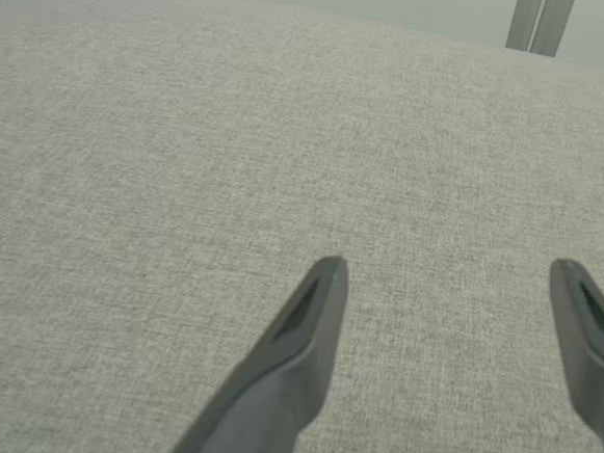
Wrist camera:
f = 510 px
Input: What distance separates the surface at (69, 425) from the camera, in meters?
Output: It's roughly 0.157 meters from the lens.
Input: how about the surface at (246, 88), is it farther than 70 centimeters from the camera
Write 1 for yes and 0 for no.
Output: 0
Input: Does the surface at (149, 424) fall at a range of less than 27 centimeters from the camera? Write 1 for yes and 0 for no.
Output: 1
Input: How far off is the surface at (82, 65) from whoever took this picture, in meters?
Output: I'd estimate 0.309 meters.
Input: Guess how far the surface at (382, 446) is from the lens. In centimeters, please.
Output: Depth: 14.4 centimeters.
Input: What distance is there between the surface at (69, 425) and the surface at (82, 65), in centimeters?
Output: It's about 21.4 centimeters.
